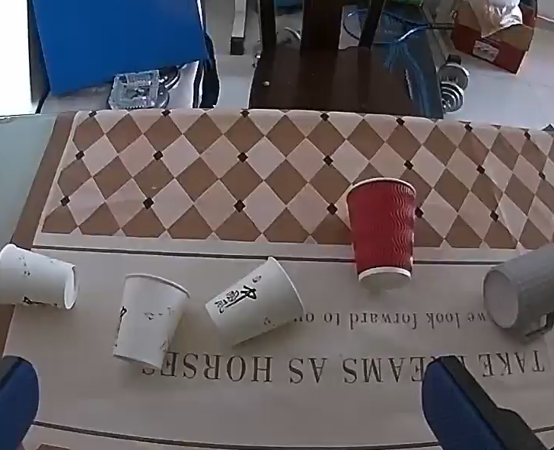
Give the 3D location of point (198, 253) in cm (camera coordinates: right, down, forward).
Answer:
(-9.7, 3.6, 57.4)

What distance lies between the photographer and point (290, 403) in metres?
0.478

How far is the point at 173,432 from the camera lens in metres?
0.452

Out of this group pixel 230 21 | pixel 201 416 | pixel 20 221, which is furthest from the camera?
pixel 230 21

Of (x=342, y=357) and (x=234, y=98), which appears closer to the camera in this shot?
(x=342, y=357)

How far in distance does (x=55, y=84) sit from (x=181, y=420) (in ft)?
3.243

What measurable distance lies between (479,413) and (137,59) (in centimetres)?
123.7

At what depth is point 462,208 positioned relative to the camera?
0.635 meters

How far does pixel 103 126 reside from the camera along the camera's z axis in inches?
26.98

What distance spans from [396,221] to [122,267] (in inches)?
13.12

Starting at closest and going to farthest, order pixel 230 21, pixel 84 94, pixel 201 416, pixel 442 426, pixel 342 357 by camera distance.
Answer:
pixel 442 426, pixel 201 416, pixel 342 357, pixel 84 94, pixel 230 21

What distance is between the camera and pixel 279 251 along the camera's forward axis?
582 millimetres

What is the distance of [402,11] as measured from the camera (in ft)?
6.305

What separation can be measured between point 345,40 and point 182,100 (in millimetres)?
583

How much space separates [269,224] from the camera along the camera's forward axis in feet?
1.980

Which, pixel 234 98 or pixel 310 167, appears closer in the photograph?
pixel 310 167

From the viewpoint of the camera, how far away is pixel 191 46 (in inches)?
47.26

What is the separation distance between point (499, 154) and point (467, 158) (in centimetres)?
6.6

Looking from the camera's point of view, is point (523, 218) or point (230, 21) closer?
point (523, 218)

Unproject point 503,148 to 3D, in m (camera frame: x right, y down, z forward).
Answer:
(0.379, -0.124, 0.707)

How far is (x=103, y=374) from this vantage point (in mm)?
479

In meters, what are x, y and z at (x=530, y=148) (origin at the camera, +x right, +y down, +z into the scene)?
(0.441, -0.128, 0.715)

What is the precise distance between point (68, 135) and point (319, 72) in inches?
32.82
